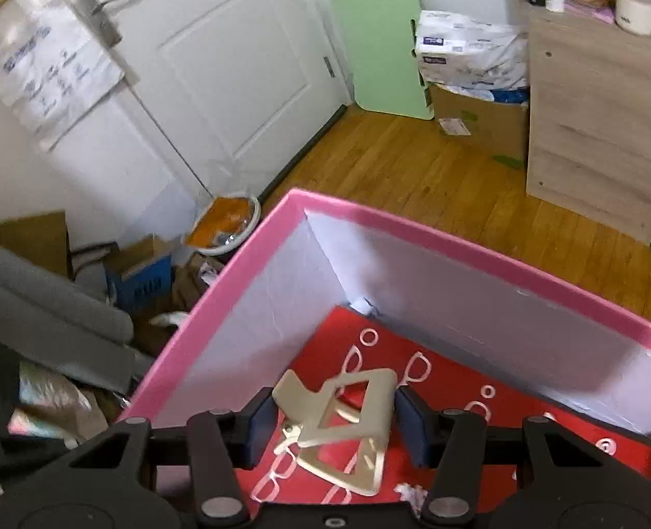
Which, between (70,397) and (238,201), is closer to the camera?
(70,397)

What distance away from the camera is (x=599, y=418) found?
136mm

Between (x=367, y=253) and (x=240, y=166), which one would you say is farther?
(x=240, y=166)

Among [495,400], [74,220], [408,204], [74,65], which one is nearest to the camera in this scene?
[495,400]

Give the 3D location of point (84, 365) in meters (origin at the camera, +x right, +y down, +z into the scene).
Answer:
(-0.476, 0.183, 0.633)

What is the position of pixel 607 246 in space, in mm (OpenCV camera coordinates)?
(792, -75, 881)

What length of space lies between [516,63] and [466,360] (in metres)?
1.039

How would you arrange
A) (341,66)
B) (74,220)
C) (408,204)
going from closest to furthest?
(74,220) → (408,204) → (341,66)

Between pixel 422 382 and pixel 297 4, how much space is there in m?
1.468

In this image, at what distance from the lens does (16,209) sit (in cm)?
73.7

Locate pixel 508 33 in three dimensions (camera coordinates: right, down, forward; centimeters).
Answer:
(48.5, -64.8, 83.1)

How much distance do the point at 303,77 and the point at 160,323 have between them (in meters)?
1.018

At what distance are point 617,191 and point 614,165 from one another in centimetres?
8.7

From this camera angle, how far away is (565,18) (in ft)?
1.980

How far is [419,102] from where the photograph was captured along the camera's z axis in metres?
1.331

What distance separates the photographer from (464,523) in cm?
4.8

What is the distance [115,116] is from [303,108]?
0.734 meters

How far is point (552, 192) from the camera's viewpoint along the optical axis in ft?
3.242

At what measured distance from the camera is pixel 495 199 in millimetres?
1077

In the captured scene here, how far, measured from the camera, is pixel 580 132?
2.563 ft

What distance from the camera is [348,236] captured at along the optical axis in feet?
0.527

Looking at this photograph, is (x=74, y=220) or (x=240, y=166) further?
(x=240, y=166)

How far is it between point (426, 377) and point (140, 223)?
1.080 m
